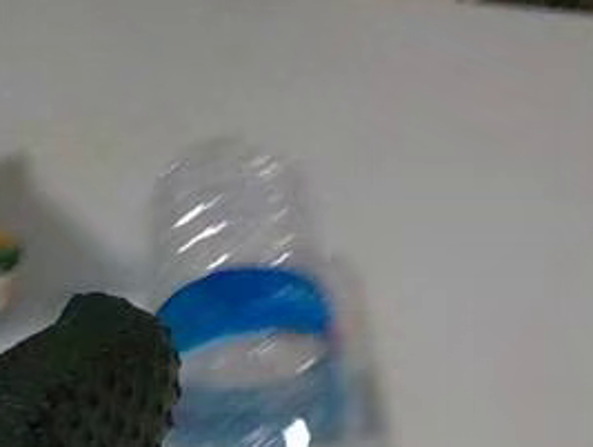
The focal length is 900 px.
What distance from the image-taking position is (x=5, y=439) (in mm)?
70

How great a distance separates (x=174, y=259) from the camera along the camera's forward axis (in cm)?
25.9

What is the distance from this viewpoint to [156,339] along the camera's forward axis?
0.322 feet

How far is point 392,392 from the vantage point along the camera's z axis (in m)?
0.242

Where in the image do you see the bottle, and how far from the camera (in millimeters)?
(258,399), 214 millimeters

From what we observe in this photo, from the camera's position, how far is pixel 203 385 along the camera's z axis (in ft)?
0.709

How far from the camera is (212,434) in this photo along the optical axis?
21.2 centimetres

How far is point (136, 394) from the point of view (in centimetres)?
9.2

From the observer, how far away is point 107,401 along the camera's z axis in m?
0.085
